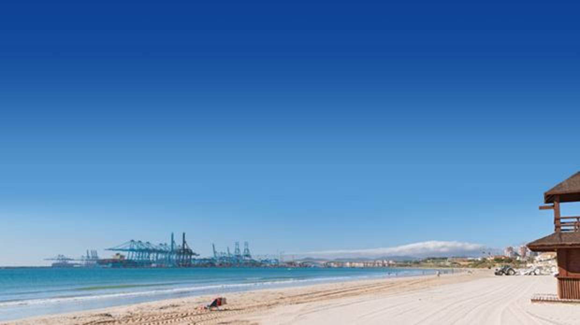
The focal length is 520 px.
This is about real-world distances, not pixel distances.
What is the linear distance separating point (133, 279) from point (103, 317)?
2400 inches

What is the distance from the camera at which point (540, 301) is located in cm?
1919

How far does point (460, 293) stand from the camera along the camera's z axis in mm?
27734

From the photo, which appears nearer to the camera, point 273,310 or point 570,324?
point 570,324

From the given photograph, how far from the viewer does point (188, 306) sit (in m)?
25.0

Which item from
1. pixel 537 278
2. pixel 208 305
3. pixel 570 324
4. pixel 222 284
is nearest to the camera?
pixel 570 324

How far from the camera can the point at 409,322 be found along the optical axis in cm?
1487

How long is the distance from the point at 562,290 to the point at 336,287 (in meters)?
25.4

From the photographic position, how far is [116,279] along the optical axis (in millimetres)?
75500

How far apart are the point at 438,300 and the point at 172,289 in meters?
29.2

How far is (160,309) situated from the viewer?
23.6 m

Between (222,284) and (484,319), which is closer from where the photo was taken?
(484,319)

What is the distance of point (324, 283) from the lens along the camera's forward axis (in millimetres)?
54281

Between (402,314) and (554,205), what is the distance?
7.26m

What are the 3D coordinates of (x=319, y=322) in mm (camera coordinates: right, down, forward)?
(873, 4797, 15523)

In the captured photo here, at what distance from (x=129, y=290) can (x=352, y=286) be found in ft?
62.7

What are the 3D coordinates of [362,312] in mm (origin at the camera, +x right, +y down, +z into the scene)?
(2536, 5226, 18125)

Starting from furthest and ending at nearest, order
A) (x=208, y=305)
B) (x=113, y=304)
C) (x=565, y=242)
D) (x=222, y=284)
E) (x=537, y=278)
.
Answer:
(x=222, y=284), (x=537, y=278), (x=113, y=304), (x=208, y=305), (x=565, y=242)

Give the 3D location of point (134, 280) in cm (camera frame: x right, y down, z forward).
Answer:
(-2088, 1596, 7000)

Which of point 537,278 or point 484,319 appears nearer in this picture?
point 484,319

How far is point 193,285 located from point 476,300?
38303 millimetres

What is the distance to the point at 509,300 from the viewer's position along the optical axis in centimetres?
2127

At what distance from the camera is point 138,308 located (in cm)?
2442
